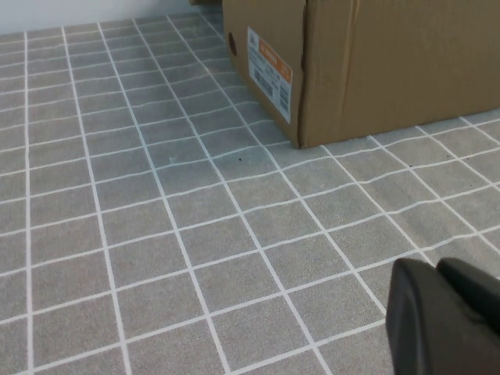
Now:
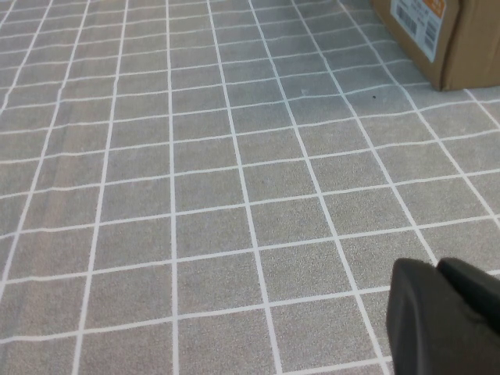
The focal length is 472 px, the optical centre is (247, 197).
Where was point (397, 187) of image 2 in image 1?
[265, 251]
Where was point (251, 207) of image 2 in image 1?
[118, 293]
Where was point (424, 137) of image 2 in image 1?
[288, 197]
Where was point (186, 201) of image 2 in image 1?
[45, 296]
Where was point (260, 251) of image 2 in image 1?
[128, 345]
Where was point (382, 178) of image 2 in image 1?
[251, 243]
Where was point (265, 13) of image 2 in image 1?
[130, 79]
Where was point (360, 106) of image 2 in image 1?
[227, 170]
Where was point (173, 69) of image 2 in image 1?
[31, 144]
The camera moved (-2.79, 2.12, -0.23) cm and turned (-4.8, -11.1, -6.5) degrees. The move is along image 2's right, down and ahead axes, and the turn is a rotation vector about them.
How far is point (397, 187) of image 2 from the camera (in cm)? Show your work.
In image 1: (265, 251)
Lens distortion: small
Without the rotation = (265, 251) rotated by (4.8, 11.1, 6.5) degrees = (354, 219)
Parallax in x = 354 - 397 = -43 px
Pixels from centre = 354 - 247 = 107 px
Depth = (focal length * move right - pixels from centre * move ahead) / parallax = (472 * (-2.79) - 107 * (-0.23)) / (-43) = (-1316.88 - (-24.61)) / (-43) = -1292.27 / (-43) = 30.1 cm
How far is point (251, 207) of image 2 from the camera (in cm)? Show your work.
In image 1: (118, 293)
Lens distortion: small
Without the rotation = (118, 293) rotated by (4.8, 11.1, 6.5) degrees = (206, 240)
Parallax in x = 206 - 251 = -45 px
Pixels from centre = 206 - 247 = -41 px
Depth = (focal length * move right - pixels from centre * move ahead) / parallax = (472 * (-2.79) - (-41) * (-0.23)) / (-45) = (-1316.88 - 9.43) / (-45) = -1326.31 / (-45) = 29.5 cm
